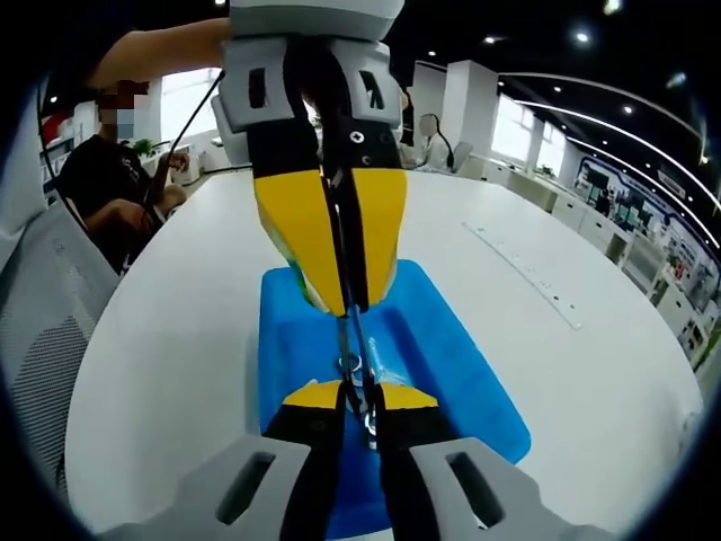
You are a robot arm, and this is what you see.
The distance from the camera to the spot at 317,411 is 7.7 centimeters.
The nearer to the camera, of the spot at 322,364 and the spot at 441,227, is the spot at 322,364.
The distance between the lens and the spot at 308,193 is 6.6 centimeters.
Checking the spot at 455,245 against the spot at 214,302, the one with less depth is the spot at 214,302.
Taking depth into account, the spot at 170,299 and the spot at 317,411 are 22.2 centimeters apart.
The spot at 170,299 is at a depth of 19.3 centimeters.
